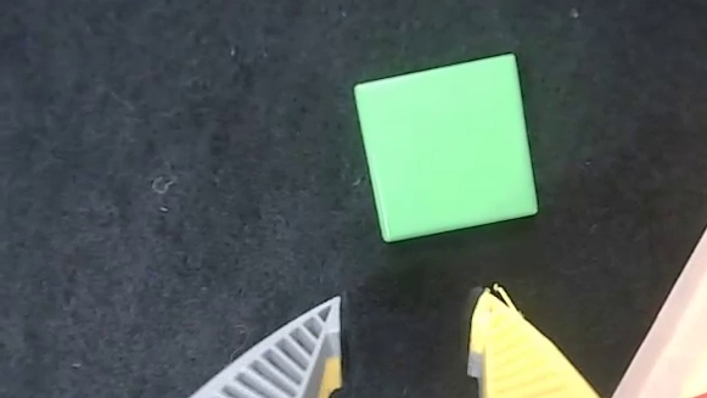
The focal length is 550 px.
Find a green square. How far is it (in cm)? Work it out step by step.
Pixel: (445, 147)
Endpoints: (433, 68), (464, 228)
Span in the image = sqrt((464 - 433)^2 + (228 - 68)^2) = 163 px
Real span: about 3.5 cm
Distance = focal length * real span / span in the image = 550 * 3.5 / 163 = 11.8 cm
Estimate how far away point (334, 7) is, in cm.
12.4
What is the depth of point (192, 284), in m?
0.136
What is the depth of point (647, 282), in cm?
13.6
